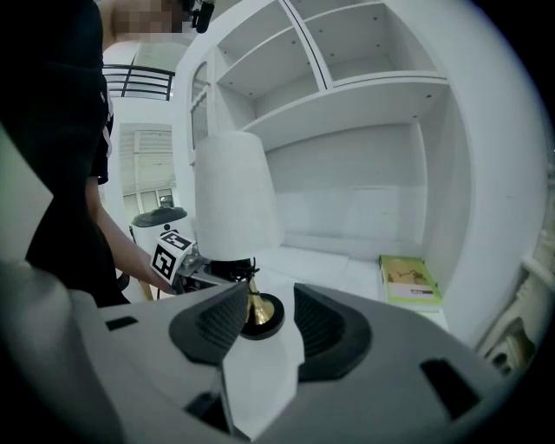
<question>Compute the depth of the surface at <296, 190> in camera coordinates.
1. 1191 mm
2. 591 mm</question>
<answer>2</answer>
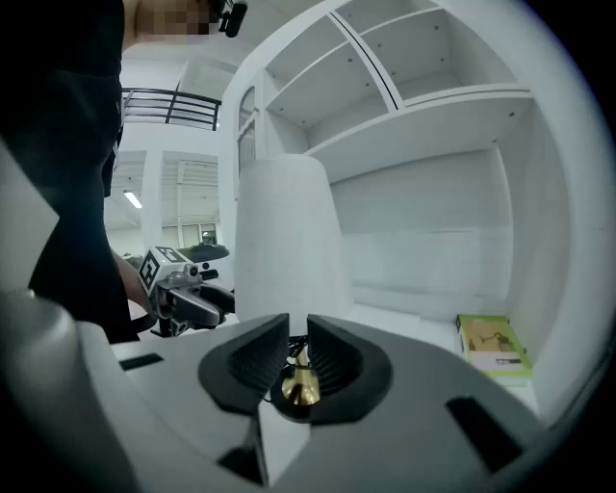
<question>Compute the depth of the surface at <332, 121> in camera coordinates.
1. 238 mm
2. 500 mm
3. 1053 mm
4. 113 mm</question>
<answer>2</answer>
